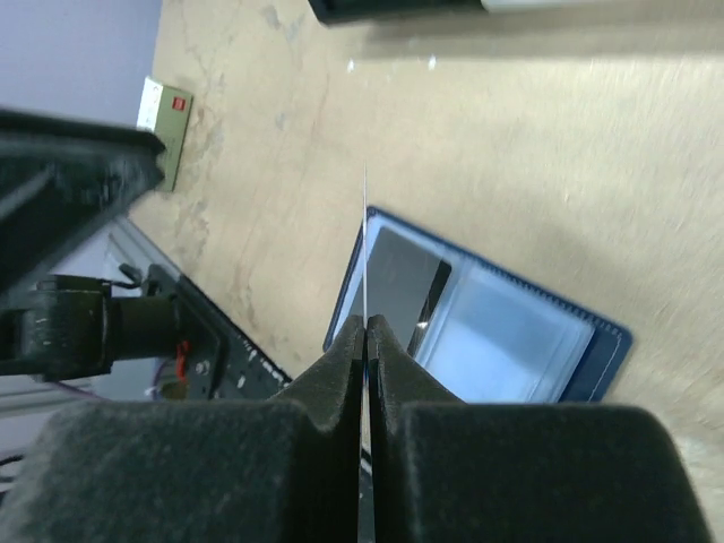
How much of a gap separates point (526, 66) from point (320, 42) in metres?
0.172

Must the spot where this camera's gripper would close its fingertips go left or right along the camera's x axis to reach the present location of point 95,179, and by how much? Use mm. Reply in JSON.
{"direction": "left", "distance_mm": 96}

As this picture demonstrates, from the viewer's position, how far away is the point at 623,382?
17.5cm

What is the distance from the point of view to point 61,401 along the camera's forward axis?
2.248 feet

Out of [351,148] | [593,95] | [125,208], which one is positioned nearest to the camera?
[125,208]

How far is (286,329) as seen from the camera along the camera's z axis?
0.342 metres

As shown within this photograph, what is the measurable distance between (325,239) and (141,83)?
18.80 inches

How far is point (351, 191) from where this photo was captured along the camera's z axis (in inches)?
11.53

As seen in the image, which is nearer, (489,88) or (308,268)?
(489,88)

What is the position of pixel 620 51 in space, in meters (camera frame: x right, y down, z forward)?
(0.102, -0.092, 0.179)

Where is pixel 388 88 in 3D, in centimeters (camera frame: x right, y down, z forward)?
(1.2, -11.6, 27.1)

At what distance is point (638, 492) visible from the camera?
0.030m

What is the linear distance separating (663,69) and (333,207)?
19.8 cm

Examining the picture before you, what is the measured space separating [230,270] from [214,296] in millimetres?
40

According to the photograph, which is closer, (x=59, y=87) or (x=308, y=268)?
(x=308, y=268)

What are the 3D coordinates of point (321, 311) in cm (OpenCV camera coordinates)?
(-3.3, 2.4, 31.2)

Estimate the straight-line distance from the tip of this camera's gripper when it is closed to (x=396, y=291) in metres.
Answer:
0.102

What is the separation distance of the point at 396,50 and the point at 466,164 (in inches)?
3.68

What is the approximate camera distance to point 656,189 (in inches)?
6.64

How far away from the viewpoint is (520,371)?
196 mm

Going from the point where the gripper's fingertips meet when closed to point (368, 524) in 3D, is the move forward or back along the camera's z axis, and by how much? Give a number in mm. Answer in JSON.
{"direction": "back", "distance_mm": 50}

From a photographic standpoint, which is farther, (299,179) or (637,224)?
(299,179)

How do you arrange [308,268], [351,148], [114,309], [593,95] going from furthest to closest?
[114,309], [308,268], [351,148], [593,95]

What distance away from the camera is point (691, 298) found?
0.525 feet

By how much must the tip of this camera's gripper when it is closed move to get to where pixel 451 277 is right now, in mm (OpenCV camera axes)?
(43, -16, 76)

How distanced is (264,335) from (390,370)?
11.26 inches

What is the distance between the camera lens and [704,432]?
0.514 ft
